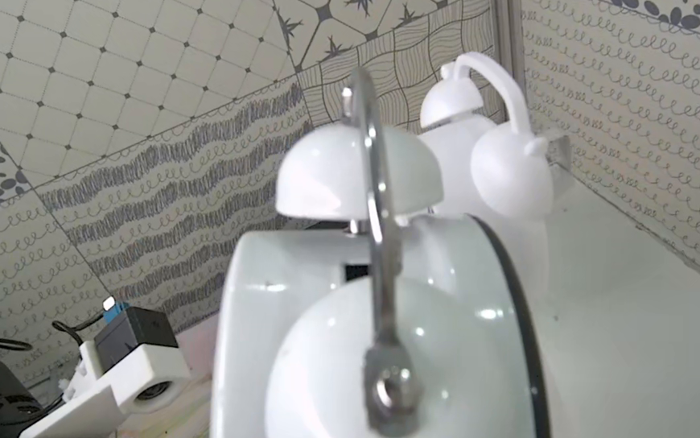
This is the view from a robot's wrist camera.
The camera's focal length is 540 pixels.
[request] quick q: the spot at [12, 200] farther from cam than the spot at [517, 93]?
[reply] yes
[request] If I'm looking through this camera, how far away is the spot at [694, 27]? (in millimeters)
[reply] 533
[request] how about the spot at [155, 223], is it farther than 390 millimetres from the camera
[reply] yes
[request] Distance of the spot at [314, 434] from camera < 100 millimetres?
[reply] yes
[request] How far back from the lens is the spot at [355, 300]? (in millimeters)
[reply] 77
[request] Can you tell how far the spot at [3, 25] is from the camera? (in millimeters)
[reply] 581
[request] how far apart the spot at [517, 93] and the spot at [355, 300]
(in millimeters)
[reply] 147
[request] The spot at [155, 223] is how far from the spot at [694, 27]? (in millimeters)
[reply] 680
